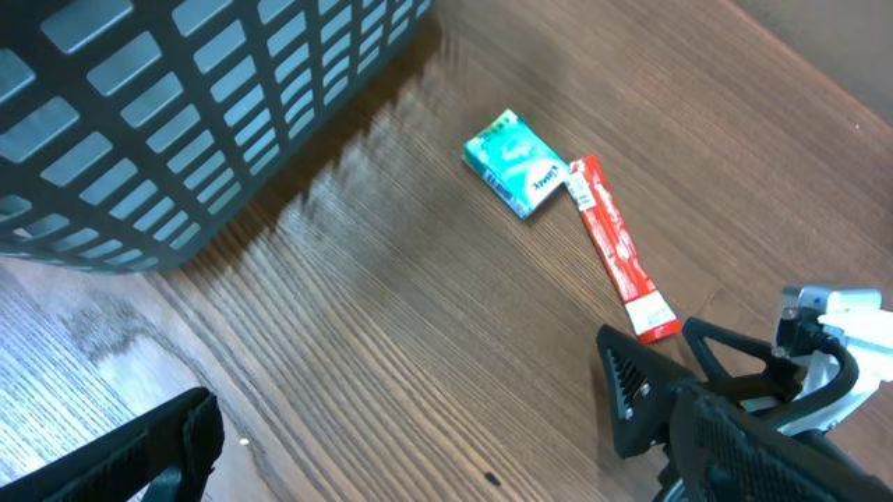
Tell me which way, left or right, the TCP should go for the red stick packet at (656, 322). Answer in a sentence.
Horizontally, the red stick packet at (656, 322) is offset from the gripper to the right.
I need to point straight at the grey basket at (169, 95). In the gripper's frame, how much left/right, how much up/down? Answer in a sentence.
To line the gripper up with the grey basket at (169, 95) in its own frame, it should move 11.3 centimetres left and 4.9 centimetres up.
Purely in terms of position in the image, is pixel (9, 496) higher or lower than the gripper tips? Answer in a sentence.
Pixel (9, 496) is lower in the image.
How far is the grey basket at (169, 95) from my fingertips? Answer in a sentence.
Measured at the fingertips, my distance to the grey basket at (169, 95) is 17.3 centimetres.
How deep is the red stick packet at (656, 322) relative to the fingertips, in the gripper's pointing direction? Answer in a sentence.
Projected onto the approach axis, the distance from the fingertips to the red stick packet at (656, 322) comes to 21.8 centimetres.
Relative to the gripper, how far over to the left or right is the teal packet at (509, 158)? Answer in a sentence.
For the fingers to line up with the teal packet at (509, 158), the hand should shift 4.8 centimetres right.
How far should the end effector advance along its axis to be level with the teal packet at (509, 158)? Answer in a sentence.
Depth-wise, along the approach, the teal packet at (509, 158) lies in front of the fingers by 27.6 centimetres.
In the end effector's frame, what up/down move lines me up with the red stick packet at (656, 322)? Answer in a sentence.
The up/down move of the end effector in its own frame that lines it up with the red stick packet at (656, 322) is 13.0 centimetres down.
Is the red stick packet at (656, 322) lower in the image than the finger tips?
No.
